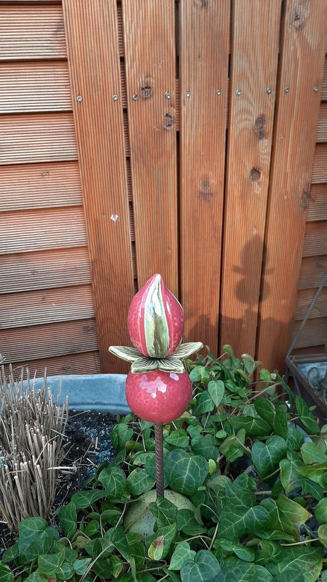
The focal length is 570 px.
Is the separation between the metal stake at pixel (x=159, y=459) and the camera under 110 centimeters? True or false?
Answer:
True
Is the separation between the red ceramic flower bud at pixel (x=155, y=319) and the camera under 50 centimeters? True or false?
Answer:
False
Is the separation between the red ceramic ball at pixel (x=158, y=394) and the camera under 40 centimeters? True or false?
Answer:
False
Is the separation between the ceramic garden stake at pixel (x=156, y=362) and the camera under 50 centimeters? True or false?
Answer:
False
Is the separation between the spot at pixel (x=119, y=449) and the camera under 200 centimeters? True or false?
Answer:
True
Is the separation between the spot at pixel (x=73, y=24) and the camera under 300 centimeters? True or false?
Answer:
True
